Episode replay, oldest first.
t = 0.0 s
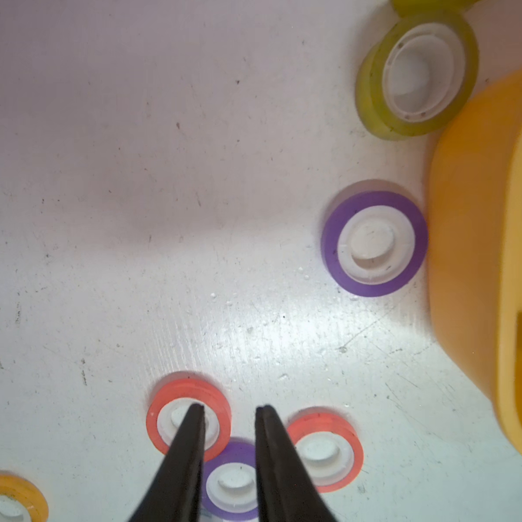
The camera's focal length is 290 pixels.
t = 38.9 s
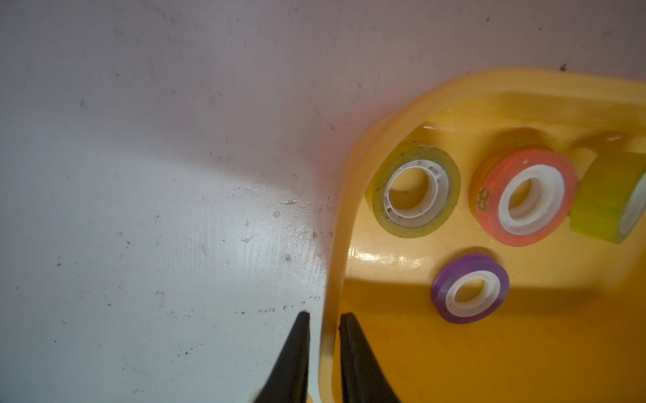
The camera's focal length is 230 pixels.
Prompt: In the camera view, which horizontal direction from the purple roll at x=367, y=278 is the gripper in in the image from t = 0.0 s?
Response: left

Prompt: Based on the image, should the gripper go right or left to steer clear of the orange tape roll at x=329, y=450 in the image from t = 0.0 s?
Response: left

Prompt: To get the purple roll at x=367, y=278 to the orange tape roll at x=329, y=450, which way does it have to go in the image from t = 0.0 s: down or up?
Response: down

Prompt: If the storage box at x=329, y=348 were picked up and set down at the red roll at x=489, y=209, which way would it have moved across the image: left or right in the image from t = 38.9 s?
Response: right

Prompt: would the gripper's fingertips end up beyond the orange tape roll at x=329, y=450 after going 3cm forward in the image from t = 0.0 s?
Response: no

